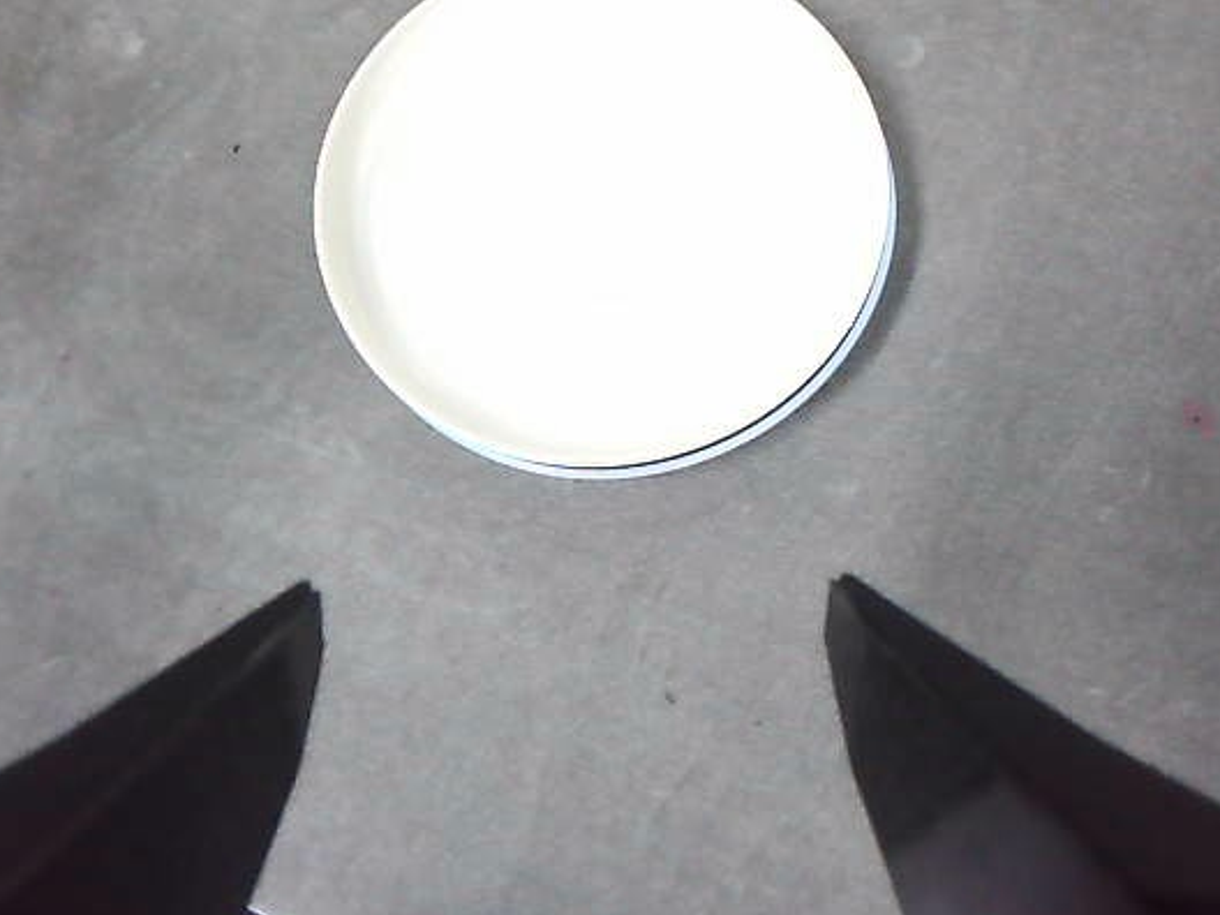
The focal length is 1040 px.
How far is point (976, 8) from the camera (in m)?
0.409
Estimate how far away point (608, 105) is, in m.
0.414
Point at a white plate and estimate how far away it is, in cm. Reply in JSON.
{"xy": [604, 195], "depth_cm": 40.3}
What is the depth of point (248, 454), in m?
0.390
